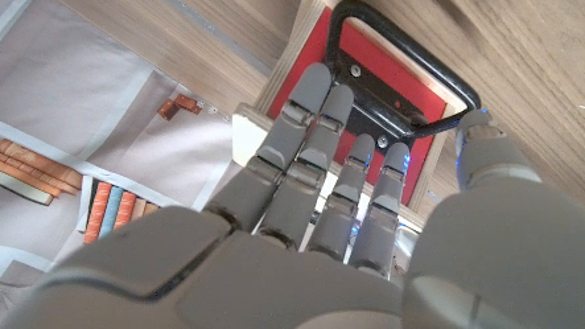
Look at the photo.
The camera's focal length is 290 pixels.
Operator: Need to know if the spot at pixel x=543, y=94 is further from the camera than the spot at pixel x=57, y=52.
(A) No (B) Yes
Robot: A
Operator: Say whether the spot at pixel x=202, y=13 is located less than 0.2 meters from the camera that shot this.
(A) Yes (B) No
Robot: B
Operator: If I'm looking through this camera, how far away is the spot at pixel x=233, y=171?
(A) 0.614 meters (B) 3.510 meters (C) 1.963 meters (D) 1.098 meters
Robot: A
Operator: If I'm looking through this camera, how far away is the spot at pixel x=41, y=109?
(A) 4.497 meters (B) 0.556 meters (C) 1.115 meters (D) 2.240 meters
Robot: B
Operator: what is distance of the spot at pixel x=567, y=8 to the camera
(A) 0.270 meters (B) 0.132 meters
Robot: B
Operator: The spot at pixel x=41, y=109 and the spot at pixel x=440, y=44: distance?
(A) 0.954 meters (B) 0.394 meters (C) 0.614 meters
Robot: C
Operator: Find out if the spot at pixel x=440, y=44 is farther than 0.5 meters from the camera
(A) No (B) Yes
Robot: A
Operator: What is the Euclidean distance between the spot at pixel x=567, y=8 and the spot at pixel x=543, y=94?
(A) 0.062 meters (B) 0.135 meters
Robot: A
